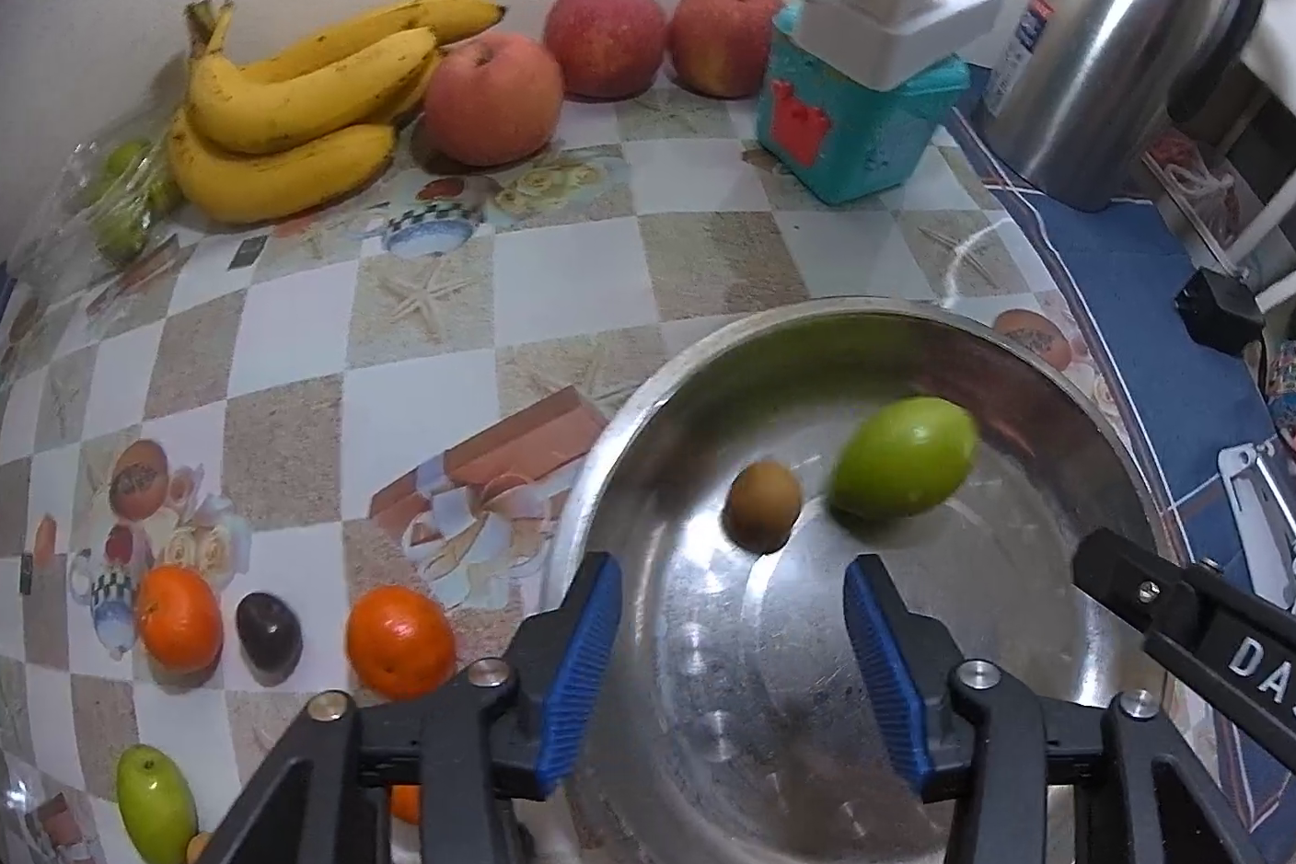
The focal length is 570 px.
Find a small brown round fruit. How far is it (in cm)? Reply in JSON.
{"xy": [764, 505], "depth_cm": 17.6}
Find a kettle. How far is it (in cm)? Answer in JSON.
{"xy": [1123, 63], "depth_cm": 23.3}
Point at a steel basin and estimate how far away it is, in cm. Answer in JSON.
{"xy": [617, 468], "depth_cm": 16.2}
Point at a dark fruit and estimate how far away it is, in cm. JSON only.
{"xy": [269, 639], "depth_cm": 12.9}
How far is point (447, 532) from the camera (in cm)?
17.4
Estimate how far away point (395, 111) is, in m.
0.235
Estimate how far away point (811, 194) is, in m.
0.272
